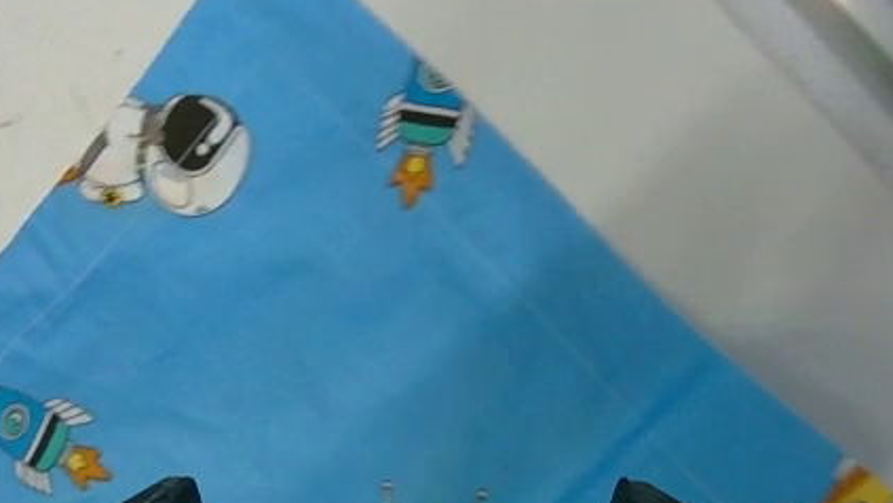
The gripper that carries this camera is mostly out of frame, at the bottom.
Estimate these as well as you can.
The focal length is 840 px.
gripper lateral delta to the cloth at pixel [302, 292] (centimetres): 3.0 to the left
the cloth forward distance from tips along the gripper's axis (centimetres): 9.9
